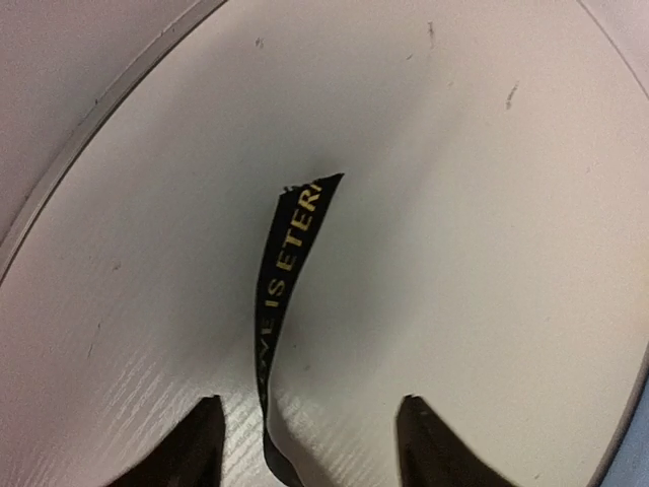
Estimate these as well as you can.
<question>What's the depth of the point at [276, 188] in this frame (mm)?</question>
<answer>It's about 142 mm away.</answer>
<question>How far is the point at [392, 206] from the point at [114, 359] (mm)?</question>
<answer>My estimate is 141 mm.</answer>
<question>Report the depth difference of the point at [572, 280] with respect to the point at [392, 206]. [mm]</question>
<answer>The point at [572, 280] sits 24 mm further back.</answer>
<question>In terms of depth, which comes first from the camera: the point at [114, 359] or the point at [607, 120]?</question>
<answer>The point at [114, 359] is closer.</answer>
